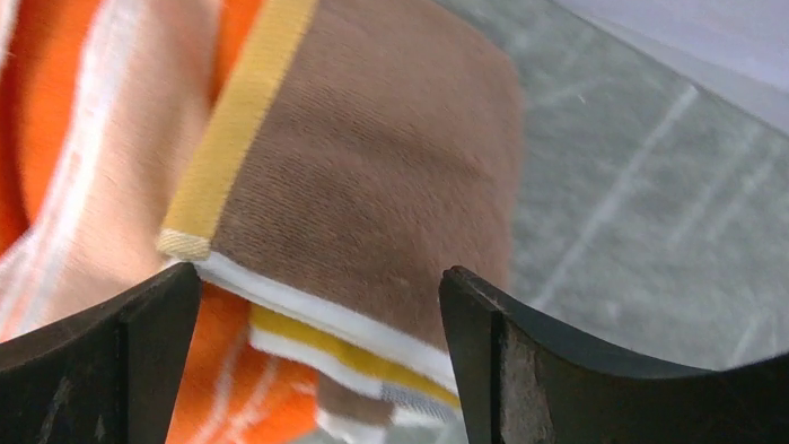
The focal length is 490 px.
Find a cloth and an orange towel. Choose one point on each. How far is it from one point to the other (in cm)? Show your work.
Cloth: at (347, 192), depth ≈ 14.9 cm
Orange towel: at (17, 69), depth ≈ 17.1 cm
Difference across the image ≈ 12.4 cm
Depth difference = 17.1 - 14.9 = 2.2 cm
Total distance = √(difference across the image² + depth difference²) = √(12.4² + 2.2²) = 12.6 cm
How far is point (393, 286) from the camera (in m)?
0.15
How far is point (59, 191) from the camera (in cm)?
16.2
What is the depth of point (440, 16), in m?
0.18
